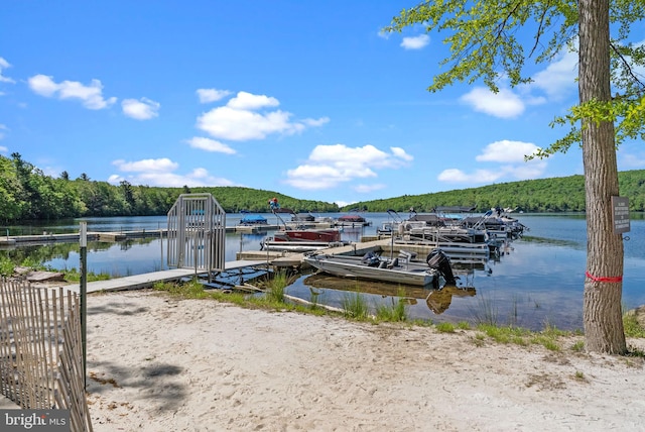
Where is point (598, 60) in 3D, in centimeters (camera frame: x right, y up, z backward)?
(374, 211, -557)

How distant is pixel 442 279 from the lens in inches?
634

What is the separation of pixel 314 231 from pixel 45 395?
72.5 feet

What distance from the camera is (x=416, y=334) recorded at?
22.1 feet

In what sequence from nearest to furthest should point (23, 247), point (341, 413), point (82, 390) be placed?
point (82, 390) < point (341, 413) < point (23, 247)

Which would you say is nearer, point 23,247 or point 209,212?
point 209,212

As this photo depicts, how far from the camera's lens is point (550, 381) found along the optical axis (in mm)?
4703

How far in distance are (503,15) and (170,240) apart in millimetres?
10661

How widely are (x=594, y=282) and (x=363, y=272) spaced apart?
10.1 meters

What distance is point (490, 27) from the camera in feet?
24.1

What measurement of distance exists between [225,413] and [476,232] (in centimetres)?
2508

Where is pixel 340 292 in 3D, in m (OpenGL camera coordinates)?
(0.59, -2.56, -13.83)

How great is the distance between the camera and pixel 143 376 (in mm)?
4785

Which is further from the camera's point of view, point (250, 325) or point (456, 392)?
point (250, 325)

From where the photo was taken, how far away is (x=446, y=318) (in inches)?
404

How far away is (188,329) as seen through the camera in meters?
6.73

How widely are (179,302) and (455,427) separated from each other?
22.5 feet

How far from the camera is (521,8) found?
287 inches

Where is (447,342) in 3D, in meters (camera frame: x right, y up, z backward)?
(1.91, -1.93, -6.26)

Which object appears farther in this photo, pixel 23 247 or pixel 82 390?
pixel 23 247

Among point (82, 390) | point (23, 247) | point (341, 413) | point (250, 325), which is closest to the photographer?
point (82, 390)

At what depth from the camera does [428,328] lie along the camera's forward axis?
7.26 m

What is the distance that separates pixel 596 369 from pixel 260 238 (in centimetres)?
3517
